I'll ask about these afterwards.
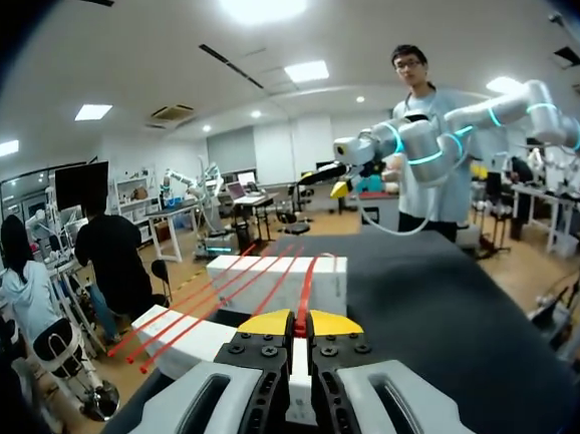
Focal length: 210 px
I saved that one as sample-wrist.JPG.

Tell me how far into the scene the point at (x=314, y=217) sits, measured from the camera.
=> Around 14.9 ft.
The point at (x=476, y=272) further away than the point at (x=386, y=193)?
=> no
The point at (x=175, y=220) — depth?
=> Estimated at 16.6 ft.
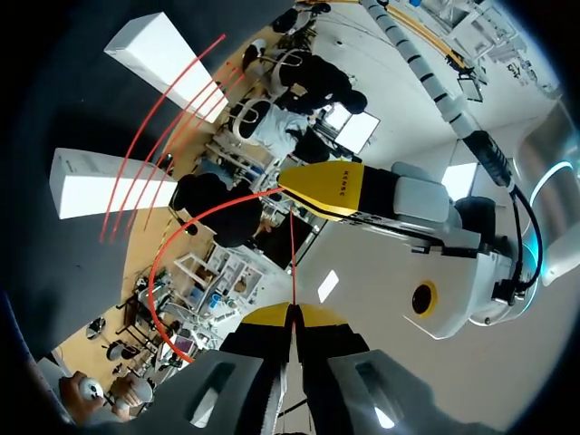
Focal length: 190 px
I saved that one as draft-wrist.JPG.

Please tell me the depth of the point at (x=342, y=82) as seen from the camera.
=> Looks like 3.6 ft.
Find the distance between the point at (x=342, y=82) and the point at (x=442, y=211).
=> Close to 4.8 ft.
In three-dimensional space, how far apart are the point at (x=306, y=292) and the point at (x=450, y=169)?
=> Approximately 13.4 ft.
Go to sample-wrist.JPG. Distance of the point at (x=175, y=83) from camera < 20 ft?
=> yes
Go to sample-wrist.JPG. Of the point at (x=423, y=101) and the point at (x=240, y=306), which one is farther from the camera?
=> The point at (x=423, y=101) sits farther back.
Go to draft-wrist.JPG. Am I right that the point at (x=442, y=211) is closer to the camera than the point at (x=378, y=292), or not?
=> yes
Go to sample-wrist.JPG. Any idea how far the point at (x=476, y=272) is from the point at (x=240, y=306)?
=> Roughly 2.0 ft in a straight line.
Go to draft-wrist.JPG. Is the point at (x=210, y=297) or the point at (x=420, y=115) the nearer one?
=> The nearer one is the point at (x=420, y=115).
